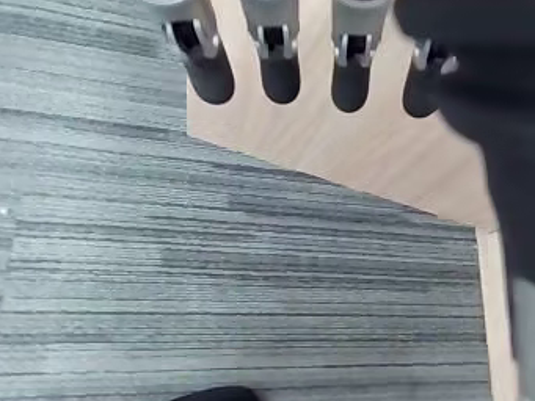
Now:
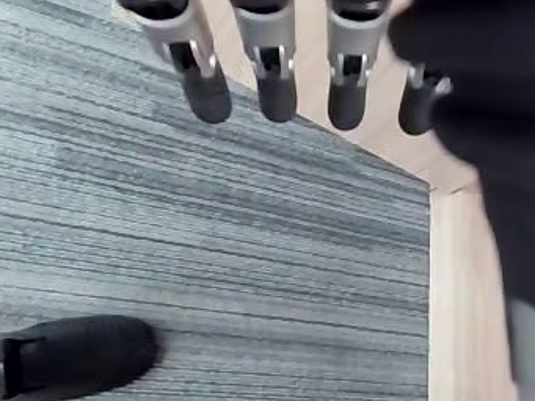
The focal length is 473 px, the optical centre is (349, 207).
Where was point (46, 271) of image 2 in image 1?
[168, 355]
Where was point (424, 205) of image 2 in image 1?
[470, 241]
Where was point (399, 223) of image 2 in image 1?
[449, 261]
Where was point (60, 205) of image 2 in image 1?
[170, 298]
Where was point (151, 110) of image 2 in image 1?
[227, 201]
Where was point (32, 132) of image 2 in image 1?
[139, 240]
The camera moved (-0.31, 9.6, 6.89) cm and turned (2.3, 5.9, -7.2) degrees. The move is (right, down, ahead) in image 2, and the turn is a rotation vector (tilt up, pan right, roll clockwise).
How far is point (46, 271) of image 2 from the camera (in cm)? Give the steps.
Same point in image 1: (168, 355)
Lens distortion: small
Corrected for the turn = (168, 355) rotated by (-2.3, -5.9, 7.2) degrees = (87, 355)
Disparity in y = 355 − 271 = 84 px
Pixels from centre = 355 − 207 = 148 px
Depth = (focal length × move down − pixels from centre × move ahead) ÷ disparity = (473 × 9.6 − 148 × 6.89) ÷ 84 = (4540.8 − 1019.72) ÷ 84 = 3521.08 ÷ 84 = 41.9 cm
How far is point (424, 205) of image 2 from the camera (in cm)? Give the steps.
Same point in image 1: (470, 241)
Lens distortion: small
Corrected for the turn = (470, 241) rotated by (-2.3, -5.9, 7.2) degrees = (414, 271)
Disparity in y = 271 − 205 = 66 px
Pixels from centre = 271 − 207 = 64 px
Depth = (focal length × move down − pixels from centre × move ahead) ÷ disparity = (473 × 9.6 − 64 × 6.89) ÷ 66 = (4540.8 − 440.96) ÷ 66 = 4099.84 ÷ 66 = 62.1 cm
